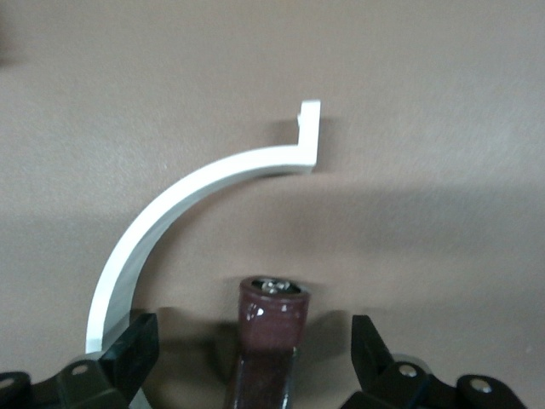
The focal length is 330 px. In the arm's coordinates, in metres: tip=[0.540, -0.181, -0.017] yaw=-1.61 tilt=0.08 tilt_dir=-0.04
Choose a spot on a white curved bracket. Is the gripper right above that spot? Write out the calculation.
White curved bracket: pixel (183, 200)
Going straight down, the gripper lands at: (254, 333)
Error right in the image ≈ -0.024 m
Error up in the image ≈ 0.065 m
Image right, in the arm's axes = (cos(yaw), sin(yaw)) = (cos(-1.61), sin(-1.61)) = (-0.039, -0.999)
Image up, in the arm's axes = (-sin(yaw), cos(yaw)) = (0.999, -0.039)
Move = error right * image right + error up * image up = -0.024 * (-0.039, -0.999) + 0.065 * (0.999, -0.039) = (0.066, 0.021) m
Target = tip + move = (0.540, -0.181) + (0.066, 0.021) = (0.606, -0.160) m
Distance to move = sqrt(0.066^2 + 0.021^2) = 0.069 m
Lined up (within 0.02 m)? 0.069 >= 0.02, so no
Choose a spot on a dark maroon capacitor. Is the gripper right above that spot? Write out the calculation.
Dark maroon capacitor: pixel (271, 318)
Going straight down, the gripper lands at: (254, 333)
Error right in the image ≈ 0.009 m
Error up in the image ≈ 0.019 m
Image right, in the arm's axes = (cos(yaw), sin(yaw)) = (cos(-1.61), sin(-1.61)) = (-0.039, -0.999)
Image up, in the arm's axes = (-sin(yaw), cos(yaw)) = (0.999, -0.039)
Move = error right * image right + error up * image up = 0.009 * (-0.039, -0.999) + 0.019 * (0.999, -0.039) = (0.019, -0.010) m
Target = tip + move = (0.540, -0.181) + (0.019, -0.010) = (0.559, -0.191) m
Distance to move = sqrt(0.019^2 + (-0.010)^2) = 0.021 m
Lined up (within 0.02 m)? 0.021 >= 0.02, so no
